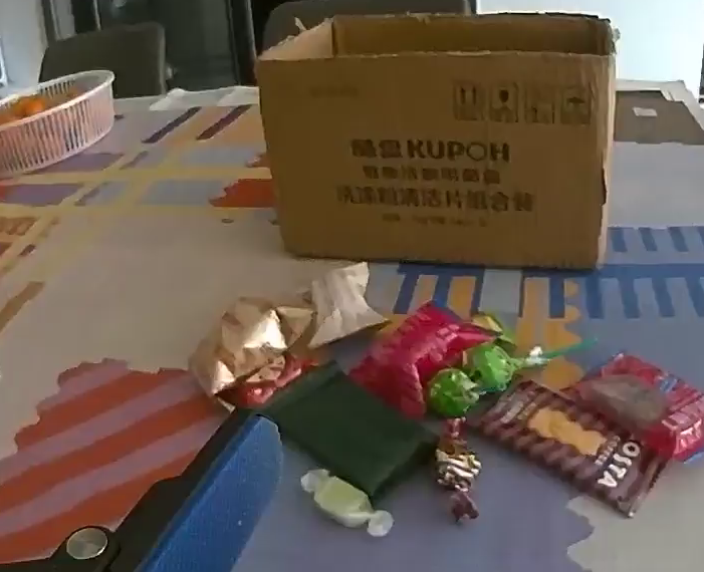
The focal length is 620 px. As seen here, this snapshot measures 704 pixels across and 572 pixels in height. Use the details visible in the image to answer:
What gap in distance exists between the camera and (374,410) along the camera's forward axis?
0.311m

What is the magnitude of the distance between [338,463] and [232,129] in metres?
0.565

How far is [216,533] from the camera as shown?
3.64 inches

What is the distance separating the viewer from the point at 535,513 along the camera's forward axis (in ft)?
0.827

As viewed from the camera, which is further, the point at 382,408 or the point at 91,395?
the point at 91,395

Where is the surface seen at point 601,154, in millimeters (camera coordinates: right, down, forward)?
(146, -79, 341)

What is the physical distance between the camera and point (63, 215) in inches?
24.08

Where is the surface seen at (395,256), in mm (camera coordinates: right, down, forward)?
(30, -21, 436)

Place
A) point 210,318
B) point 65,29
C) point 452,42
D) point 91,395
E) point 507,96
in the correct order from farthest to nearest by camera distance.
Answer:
point 65,29 > point 452,42 > point 210,318 > point 91,395 > point 507,96

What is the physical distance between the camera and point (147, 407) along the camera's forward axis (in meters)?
0.354

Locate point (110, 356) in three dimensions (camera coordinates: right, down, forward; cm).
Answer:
(-16.7, 4.9, 39.9)

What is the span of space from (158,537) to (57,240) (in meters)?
0.557

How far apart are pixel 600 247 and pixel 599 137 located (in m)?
0.079

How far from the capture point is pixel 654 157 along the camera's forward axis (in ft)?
1.760

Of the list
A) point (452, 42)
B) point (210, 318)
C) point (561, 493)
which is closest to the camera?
point (561, 493)

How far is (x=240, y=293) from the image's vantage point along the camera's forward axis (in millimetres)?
440

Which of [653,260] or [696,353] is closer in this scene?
[696,353]

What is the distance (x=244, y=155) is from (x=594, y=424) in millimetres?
506

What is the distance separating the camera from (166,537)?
0.080 meters

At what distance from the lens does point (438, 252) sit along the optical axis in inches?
16.59

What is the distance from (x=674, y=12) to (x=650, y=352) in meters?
1.354

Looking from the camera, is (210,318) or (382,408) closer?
(382,408)

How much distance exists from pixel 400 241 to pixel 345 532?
21.9cm
